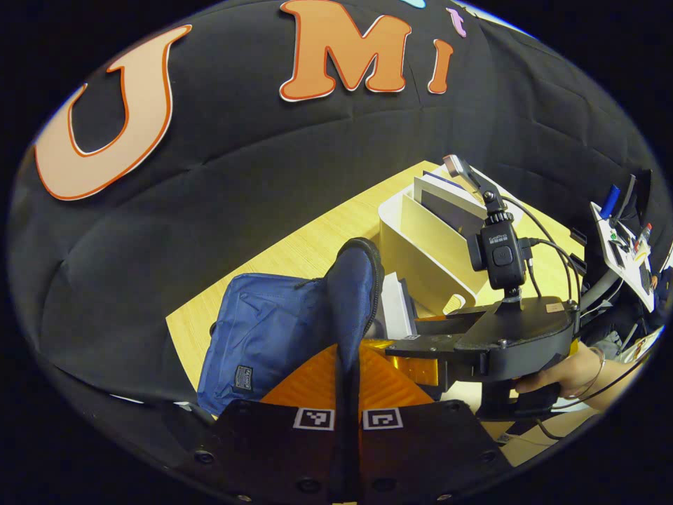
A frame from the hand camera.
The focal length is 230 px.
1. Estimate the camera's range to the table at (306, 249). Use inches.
Around 23.1 inches.
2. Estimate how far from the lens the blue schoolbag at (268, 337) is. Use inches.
It's roughly 12.9 inches from the lens.
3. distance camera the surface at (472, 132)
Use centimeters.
About 85.7 centimeters from the camera.
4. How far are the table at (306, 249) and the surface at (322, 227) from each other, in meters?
It comes to 0.093 meters.
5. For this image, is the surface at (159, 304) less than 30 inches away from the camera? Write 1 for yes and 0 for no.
1
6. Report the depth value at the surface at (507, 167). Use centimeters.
The depth is 95.0 centimeters.
